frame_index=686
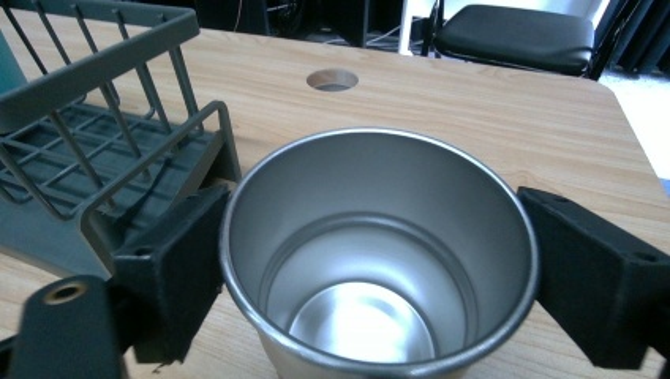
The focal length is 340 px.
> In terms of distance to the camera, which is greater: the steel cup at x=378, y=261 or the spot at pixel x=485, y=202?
The steel cup at x=378, y=261
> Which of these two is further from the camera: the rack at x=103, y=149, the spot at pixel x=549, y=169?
The spot at pixel x=549, y=169
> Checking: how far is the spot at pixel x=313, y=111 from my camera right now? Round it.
29 cm
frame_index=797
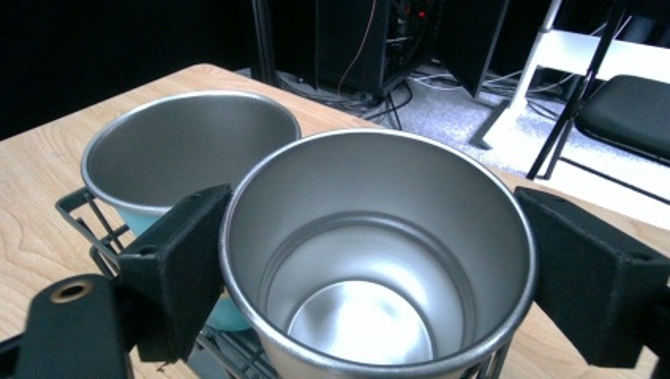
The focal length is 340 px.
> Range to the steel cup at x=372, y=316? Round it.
12 cm
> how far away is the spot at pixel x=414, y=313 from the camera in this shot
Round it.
12 cm
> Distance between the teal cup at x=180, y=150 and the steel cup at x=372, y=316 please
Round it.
13 cm
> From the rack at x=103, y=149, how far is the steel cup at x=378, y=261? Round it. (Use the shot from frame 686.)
15 cm
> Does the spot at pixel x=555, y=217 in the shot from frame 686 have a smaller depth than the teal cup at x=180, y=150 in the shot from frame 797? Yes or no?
Yes
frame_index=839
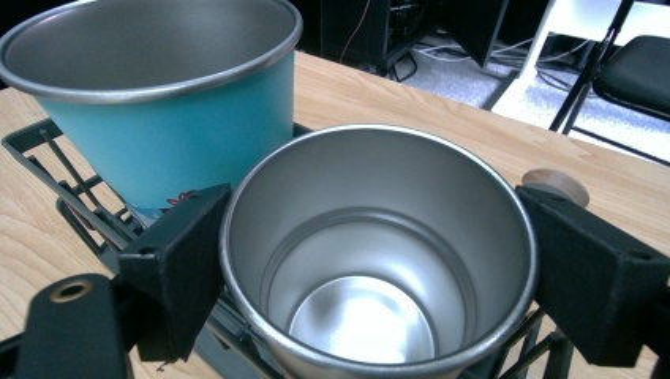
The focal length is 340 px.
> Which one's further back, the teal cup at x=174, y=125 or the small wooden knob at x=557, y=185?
The small wooden knob
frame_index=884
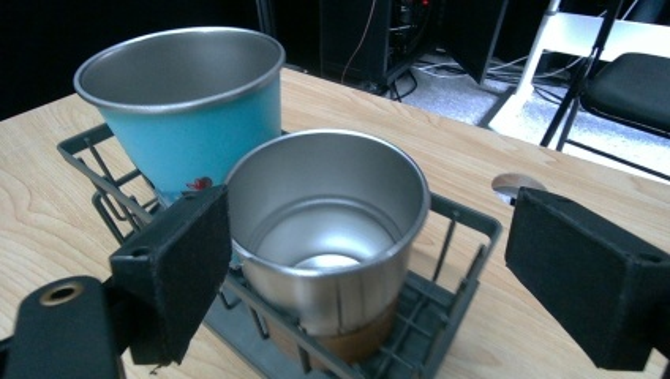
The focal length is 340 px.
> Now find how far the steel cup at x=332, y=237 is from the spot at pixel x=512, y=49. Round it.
184 cm
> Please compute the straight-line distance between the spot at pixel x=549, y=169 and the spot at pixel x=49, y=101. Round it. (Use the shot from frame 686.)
26 cm
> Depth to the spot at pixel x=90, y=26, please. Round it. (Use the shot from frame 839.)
12 cm
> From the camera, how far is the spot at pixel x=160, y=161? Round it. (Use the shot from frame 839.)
9 cm
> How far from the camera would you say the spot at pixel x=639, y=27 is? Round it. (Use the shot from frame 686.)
153 cm
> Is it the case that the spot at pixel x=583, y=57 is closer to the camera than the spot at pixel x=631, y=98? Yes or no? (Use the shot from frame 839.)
No
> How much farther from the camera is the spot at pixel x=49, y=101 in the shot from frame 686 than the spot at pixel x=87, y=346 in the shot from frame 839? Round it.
6 cm
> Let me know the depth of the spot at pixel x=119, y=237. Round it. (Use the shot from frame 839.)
12 cm
